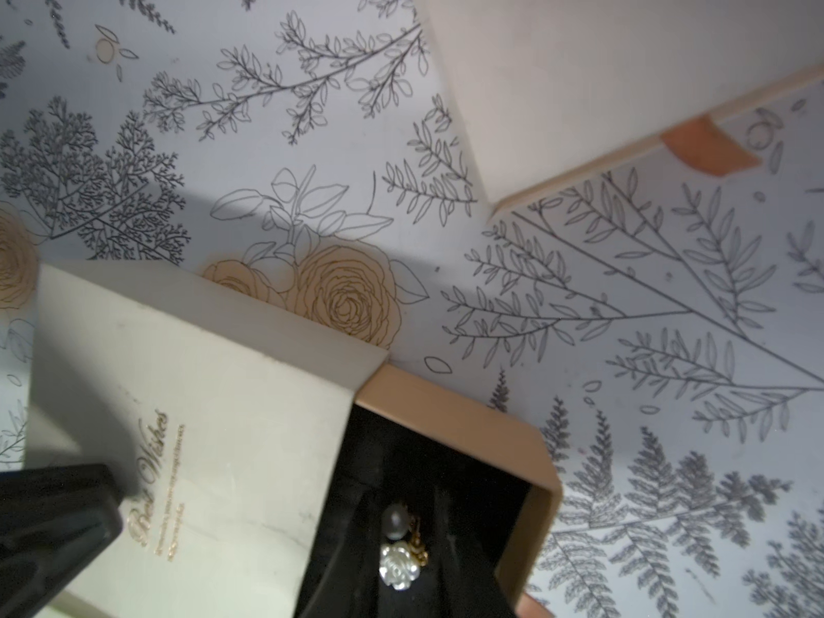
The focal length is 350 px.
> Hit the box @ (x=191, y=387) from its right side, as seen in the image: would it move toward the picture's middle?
No
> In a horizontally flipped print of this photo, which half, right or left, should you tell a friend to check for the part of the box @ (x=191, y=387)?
Right
